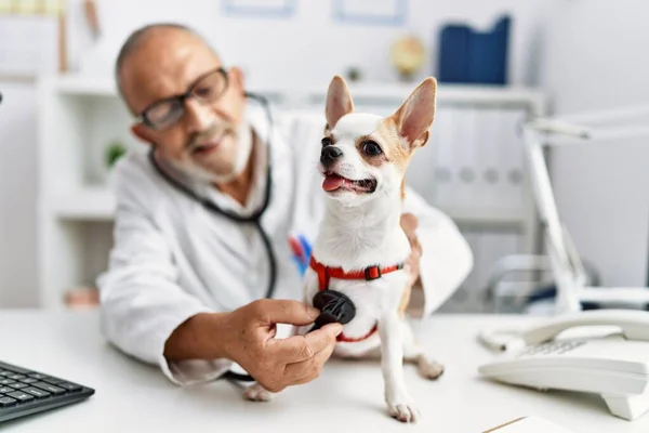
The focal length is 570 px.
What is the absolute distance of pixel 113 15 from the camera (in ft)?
8.31

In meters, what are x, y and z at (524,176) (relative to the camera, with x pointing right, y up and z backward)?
(0.83, 0.16, -2.39)

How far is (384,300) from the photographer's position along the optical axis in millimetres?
667

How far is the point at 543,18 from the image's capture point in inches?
101

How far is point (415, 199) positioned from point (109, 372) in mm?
666

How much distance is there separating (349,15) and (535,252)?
53.2 inches

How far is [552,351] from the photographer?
2.59 ft

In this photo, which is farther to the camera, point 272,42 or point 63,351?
point 272,42

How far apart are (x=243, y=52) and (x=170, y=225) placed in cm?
160

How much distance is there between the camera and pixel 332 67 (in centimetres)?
261

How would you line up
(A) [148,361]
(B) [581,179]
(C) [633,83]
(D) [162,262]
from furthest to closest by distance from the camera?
(B) [581,179] → (C) [633,83] → (D) [162,262] → (A) [148,361]

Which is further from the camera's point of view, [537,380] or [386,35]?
[386,35]

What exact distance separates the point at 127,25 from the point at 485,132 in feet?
5.33

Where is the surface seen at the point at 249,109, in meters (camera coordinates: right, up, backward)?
(-0.18, 0.25, -1.35)

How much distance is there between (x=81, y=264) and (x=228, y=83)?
1777mm

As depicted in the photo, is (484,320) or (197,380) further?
(484,320)

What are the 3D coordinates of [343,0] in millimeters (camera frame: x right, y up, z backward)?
(85, 965, -2568)

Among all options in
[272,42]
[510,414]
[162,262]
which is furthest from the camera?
[272,42]

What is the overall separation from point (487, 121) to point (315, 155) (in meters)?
1.27

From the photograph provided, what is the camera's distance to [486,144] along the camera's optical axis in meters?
2.36

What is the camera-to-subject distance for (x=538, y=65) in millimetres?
2584

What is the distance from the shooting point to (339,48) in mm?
2598

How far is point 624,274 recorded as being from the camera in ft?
5.46
